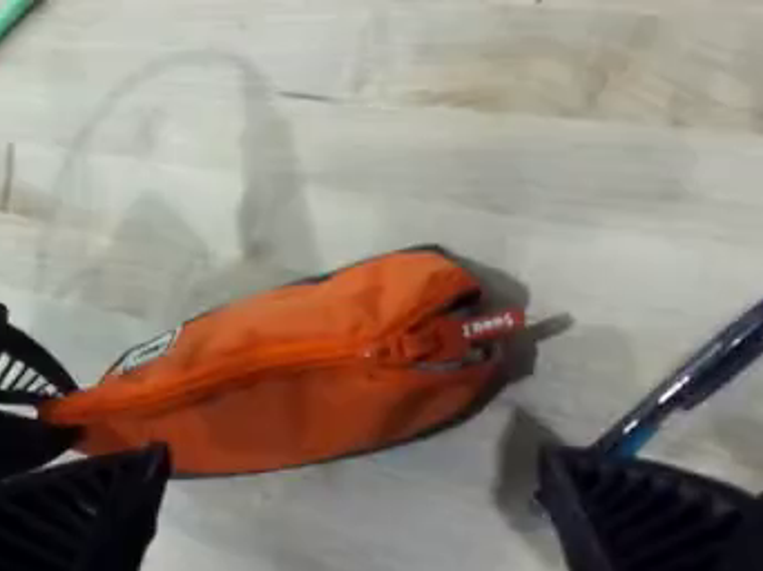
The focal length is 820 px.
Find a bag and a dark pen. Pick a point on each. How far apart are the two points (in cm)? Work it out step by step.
Bag: pixel (324, 369), depth ~ 33.4 cm
Dark pen: pixel (746, 337), depth ~ 32.6 cm
Offset in the image plane ~ 16.9 cm
Depth offset = 33.4 - 32.6 = 0.8 cm
Total distance = sqrt(offset in the image plane**2 + depth offset**2) = sqrt(16.9**2 + 0.8**2) = 16.9 cm
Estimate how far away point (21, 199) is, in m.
0.524
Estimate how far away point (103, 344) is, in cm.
49.4
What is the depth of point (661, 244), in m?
0.350
